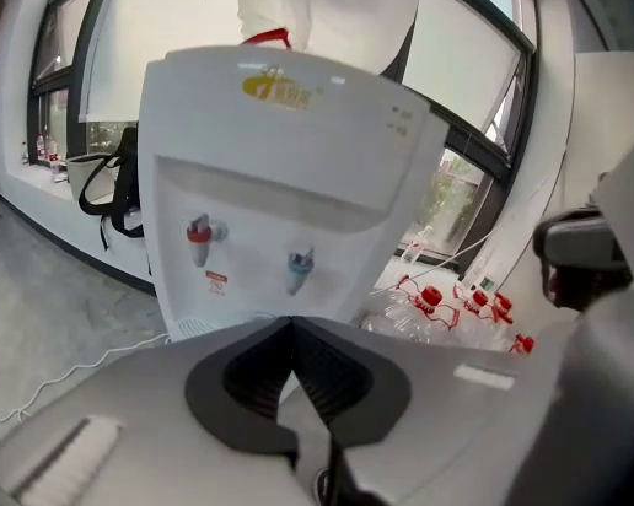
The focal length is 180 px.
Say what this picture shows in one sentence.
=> A black two-fingered gripper points toward a white water dispenser with a red tap and a blue tap, standing in front of windows.
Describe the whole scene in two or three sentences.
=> A white water dispenser with a red tap, a blue tap and a yellow logo stands in a room with dark-framed windows and pale blinds. Clear plastic bottles with red caps are gathered to its right, while a bag with black straps and a white cable on the grey floor are visible to its left. The black jaws of a gripper are in the foreground.
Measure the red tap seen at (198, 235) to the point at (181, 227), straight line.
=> 4.3 centimetres
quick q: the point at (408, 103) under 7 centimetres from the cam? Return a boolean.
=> false
